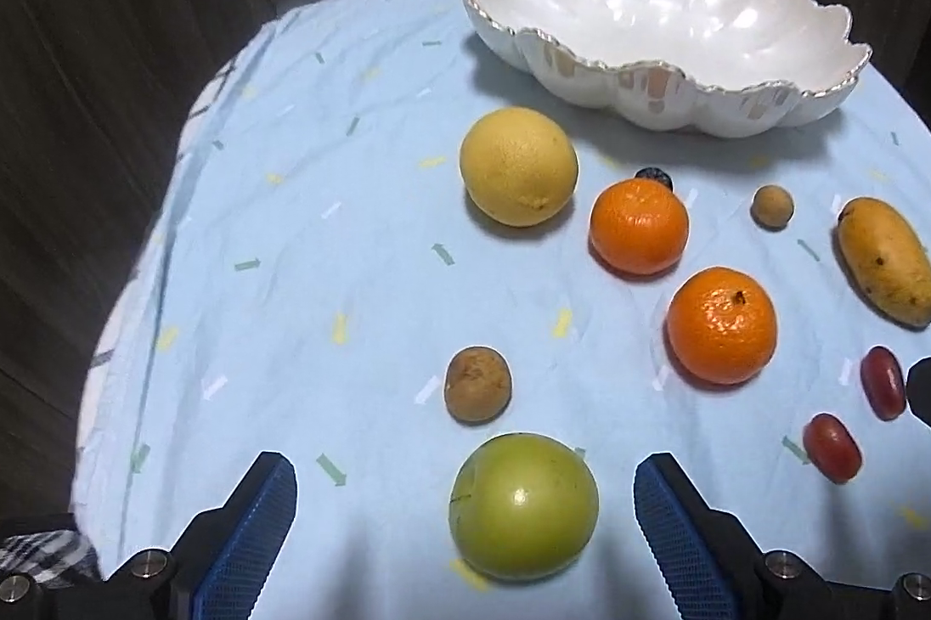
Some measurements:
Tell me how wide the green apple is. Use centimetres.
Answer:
4.6cm
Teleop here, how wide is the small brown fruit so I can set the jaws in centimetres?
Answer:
2.6cm
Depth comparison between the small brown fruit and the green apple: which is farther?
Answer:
the small brown fruit
